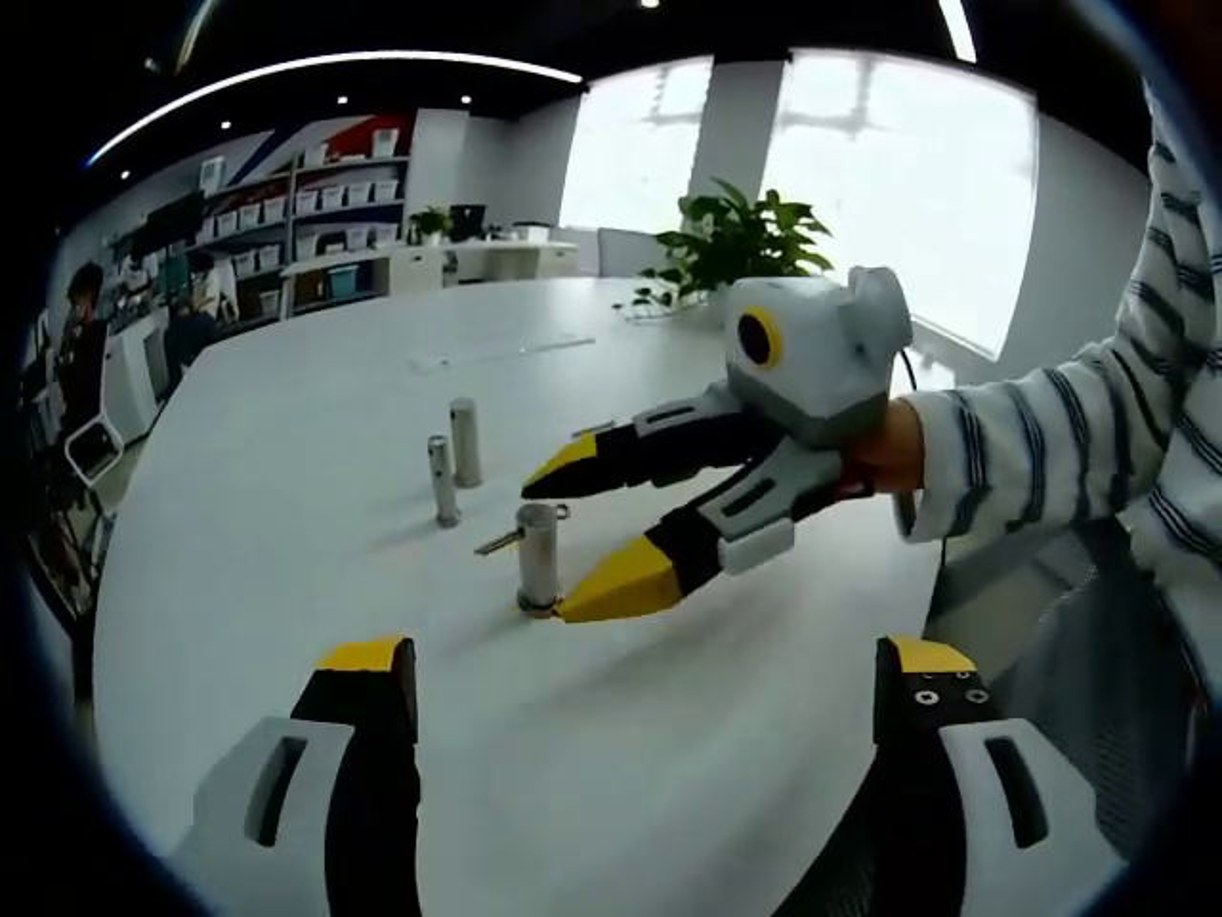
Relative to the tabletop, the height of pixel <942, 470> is 12.2 centimeters.
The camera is 19.1 centimeters above the tabletop.
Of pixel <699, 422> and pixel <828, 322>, pixel <828, 322> is higher.
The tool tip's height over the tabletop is 8.0 centimeters.
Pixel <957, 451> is 13.4 centimeters above the tabletop.
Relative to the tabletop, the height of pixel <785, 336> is 16.1 centimeters.
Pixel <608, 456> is 9.0 centimeters above the tabletop.
